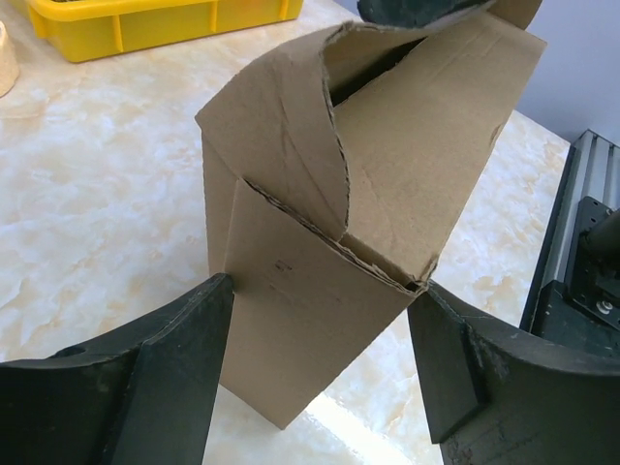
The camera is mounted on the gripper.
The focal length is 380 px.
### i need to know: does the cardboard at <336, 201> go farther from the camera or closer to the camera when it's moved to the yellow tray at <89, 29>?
farther

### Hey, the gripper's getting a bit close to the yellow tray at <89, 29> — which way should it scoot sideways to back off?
right

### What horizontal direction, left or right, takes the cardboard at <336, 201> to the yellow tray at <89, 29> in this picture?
left

